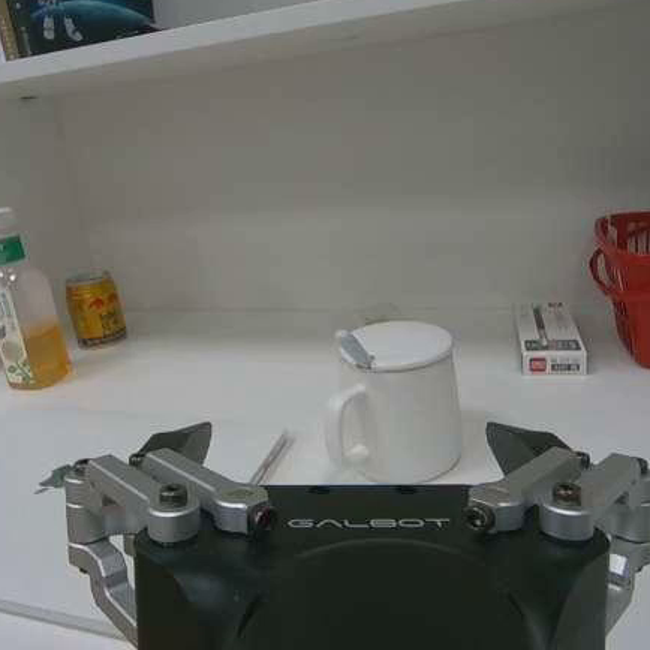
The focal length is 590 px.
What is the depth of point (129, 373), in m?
0.679
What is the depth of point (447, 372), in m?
0.415
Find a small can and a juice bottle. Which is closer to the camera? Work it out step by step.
Small can: at (96, 312), depth ≈ 75.5 cm
Juice bottle: at (15, 291), depth ≈ 63.5 cm
Depths: 63.5 < 75.5
Closer: juice bottle
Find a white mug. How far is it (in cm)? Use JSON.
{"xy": [399, 381], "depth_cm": 39.9}
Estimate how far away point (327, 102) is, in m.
0.711
